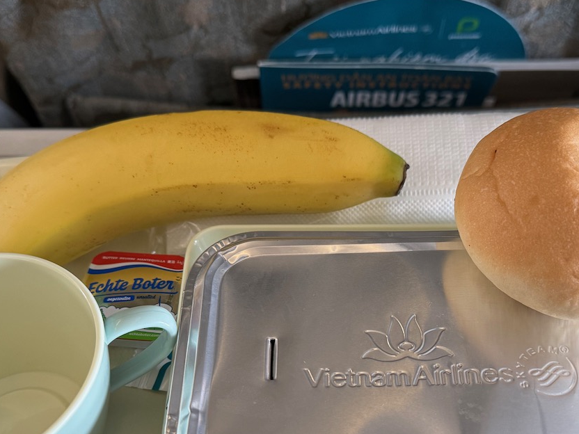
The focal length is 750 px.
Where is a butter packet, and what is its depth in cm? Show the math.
Location: (134, 286)
Endpoints: (84, 284), (180, 286)
Size in pixels = √((180 − 84)² + (286 − 284)²) = 96 px
Actual size ≈ 3.5 cm
Depth = focal length × actual size ÷ size in pixels = 750 × 3.5 ÷ 96 = 27.3 cm
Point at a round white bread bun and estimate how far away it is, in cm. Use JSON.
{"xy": [575, 213], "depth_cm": 21.8}
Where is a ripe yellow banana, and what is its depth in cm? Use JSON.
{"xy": [177, 179], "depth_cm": 27.1}
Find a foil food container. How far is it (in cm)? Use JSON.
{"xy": [426, 401], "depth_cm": 22.4}
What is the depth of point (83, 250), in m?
0.29
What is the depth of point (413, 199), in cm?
28.3
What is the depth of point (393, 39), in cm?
34.1
